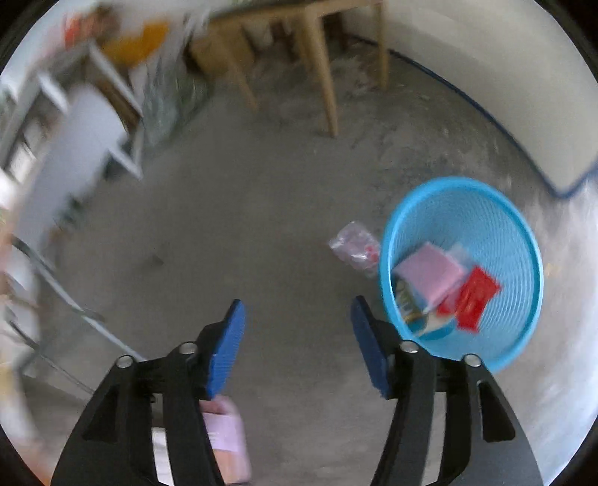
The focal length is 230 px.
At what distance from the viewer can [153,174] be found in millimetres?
748

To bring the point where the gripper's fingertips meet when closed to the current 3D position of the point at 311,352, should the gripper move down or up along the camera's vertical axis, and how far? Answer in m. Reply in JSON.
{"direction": "down", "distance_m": 0.166}

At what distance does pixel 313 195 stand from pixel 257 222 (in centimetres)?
14.8

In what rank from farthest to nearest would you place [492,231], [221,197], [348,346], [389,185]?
[221,197]
[389,185]
[348,346]
[492,231]

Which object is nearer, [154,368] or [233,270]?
[154,368]

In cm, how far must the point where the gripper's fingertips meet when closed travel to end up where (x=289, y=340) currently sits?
33.4

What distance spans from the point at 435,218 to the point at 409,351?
0.914ft

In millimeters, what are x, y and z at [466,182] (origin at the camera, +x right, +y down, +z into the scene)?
(224, -86, 232)

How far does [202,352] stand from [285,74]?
1067 millimetres

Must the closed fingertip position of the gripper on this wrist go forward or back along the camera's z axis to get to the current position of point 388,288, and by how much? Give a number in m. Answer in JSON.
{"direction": "forward", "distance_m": 0.088}

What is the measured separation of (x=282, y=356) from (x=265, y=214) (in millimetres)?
324

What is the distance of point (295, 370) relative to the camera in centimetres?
40.2

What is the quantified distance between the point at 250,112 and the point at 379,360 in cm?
86.5

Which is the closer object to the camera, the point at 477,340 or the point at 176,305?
the point at 477,340

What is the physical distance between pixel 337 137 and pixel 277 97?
34.4 cm

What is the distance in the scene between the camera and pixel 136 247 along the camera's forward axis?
0.634 meters

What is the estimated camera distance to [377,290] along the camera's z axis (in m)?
0.424

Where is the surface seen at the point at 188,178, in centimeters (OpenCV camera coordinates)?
(-35.2, -22.4, 67.3)

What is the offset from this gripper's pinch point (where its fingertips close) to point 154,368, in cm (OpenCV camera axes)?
(-5.3, 0.8, -6.5)

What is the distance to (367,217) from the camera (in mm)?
483

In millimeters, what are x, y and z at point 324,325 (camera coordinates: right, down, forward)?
(55, 151, 424)

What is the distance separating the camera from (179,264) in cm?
56.3

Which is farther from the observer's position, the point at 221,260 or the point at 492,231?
the point at 221,260

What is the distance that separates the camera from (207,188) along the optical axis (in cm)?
63.2

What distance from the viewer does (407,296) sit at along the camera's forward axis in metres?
0.333

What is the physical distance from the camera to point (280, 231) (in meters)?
0.523

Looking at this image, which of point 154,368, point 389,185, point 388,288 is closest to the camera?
point 154,368
